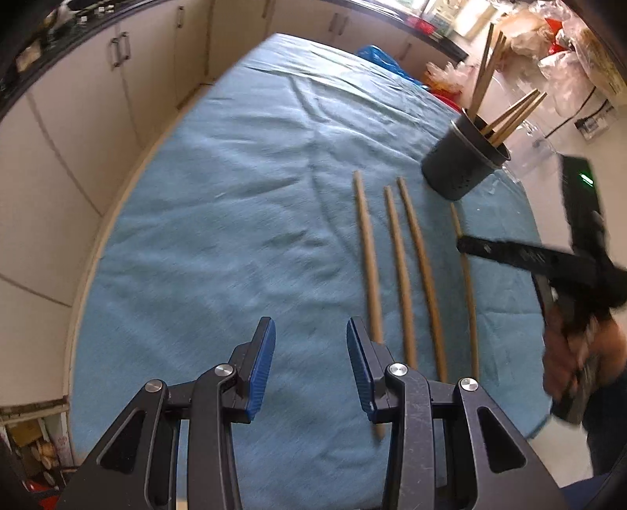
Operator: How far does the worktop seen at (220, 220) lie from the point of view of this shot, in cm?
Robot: 17.0 centimeters
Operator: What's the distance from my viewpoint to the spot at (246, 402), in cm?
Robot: 6.7 centimeters
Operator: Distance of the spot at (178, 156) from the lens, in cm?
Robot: 17.6 centimeters
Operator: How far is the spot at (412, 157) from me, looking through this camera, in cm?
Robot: 27.8 centimeters
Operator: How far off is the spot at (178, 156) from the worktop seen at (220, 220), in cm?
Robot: 8.1 centimeters
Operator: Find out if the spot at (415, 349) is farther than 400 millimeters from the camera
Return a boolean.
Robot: false
